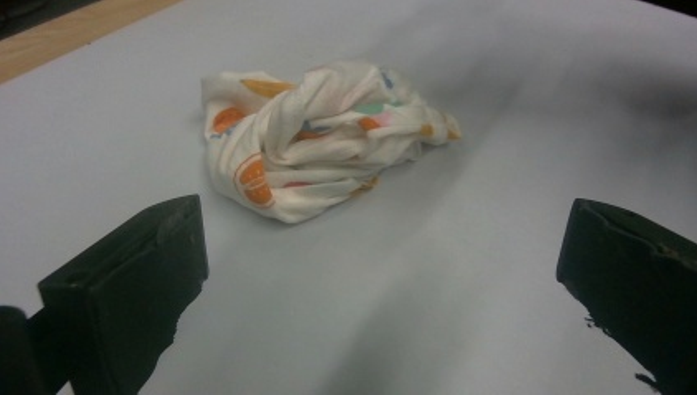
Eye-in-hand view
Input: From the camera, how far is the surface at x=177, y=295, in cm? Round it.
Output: It's about 7 cm away.
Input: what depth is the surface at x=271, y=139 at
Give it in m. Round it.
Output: 0.18 m or so.
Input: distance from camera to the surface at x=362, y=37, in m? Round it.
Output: 0.31 m or so.
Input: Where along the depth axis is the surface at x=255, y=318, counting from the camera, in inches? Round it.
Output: It's about 7 in away.
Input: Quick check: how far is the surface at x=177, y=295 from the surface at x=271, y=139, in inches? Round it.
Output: 5 in
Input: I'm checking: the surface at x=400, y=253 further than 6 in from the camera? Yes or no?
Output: Yes.
